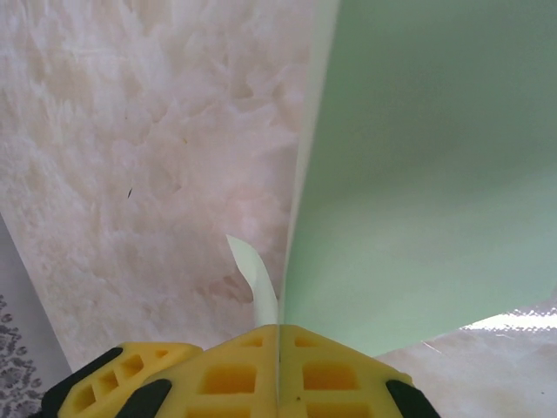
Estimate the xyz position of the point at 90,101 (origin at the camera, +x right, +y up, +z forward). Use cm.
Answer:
(-14.0, 8.3, 25.3)

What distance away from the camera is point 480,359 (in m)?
0.133

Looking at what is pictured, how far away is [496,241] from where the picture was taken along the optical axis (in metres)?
0.115

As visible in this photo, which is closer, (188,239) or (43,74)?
(188,239)

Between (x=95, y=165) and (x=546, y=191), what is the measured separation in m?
0.292

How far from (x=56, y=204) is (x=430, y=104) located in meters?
0.375

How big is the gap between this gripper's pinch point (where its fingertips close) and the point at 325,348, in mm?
21

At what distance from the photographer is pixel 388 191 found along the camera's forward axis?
0.425 feet

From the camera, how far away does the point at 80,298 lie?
39.9cm

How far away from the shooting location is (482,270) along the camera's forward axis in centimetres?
12.0

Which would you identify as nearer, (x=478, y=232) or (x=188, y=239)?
(x=478, y=232)

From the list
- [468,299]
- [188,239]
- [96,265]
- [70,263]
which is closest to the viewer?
[468,299]

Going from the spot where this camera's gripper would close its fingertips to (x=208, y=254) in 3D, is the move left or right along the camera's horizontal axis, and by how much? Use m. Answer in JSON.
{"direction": "left", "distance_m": 0.046}

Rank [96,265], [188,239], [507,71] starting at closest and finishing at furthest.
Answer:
[507,71], [188,239], [96,265]

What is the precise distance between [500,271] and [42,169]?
1.326 ft

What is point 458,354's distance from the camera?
13.8 cm

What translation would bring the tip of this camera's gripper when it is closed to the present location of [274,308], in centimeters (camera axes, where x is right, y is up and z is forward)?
(-0.3, -1.9, 10.2)

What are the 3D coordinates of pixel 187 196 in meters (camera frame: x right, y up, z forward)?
(-0.057, 0.010, 0.216)

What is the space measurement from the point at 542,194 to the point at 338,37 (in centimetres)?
8.7

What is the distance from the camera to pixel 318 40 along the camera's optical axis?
13.4 centimetres

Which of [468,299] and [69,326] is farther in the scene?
[69,326]

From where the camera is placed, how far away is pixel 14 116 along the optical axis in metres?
0.353

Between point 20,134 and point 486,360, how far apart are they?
0.445m

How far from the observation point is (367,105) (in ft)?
0.417

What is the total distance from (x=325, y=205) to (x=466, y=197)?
0.054 meters

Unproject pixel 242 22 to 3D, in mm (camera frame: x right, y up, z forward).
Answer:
(-16, 86, 154)

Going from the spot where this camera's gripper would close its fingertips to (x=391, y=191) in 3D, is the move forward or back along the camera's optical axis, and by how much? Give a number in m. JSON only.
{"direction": "forward", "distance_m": 0.036}
